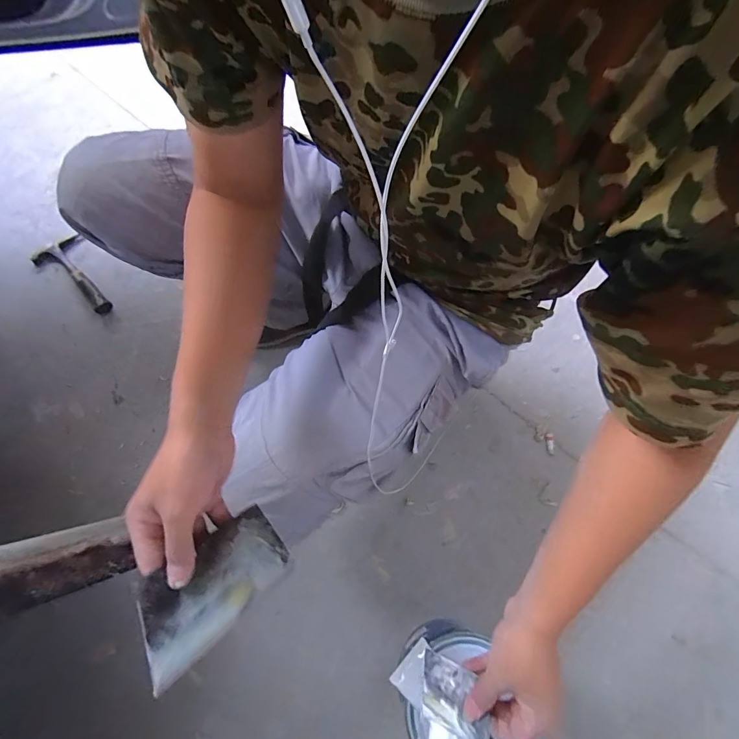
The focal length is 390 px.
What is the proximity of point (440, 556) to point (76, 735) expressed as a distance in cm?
54.7

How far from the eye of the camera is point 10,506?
627 mm

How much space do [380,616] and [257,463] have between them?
36.2cm

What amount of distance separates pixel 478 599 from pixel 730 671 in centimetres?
35.7

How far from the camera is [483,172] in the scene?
229 mm

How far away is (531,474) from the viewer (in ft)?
2.297

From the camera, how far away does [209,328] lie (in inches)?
13.69

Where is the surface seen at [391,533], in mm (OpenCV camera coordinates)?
(38, 282, 667)

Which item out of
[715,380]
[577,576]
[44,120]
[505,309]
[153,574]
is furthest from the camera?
[44,120]

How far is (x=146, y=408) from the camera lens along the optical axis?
75.7 centimetres

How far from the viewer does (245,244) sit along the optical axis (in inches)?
14.33

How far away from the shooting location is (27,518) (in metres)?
0.608

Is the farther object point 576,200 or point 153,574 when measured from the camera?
point 153,574

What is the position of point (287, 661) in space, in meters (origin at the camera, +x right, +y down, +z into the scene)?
(-0.128, 0.457, 0.607)

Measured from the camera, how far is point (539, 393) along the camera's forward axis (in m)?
0.774

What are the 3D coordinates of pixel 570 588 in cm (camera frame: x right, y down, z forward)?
(18.4, 20.1, 35.5)

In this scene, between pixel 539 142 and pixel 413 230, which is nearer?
pixel 539 142

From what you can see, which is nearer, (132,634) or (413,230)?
(413,230)

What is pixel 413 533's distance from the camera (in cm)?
66.4

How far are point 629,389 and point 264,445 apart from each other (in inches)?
13.78

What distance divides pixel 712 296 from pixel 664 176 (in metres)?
0.062

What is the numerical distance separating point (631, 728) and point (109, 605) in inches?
30.01

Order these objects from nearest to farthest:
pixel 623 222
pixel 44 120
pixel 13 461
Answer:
pixel 623 222 → pixel 13 461 → pixel 44 120
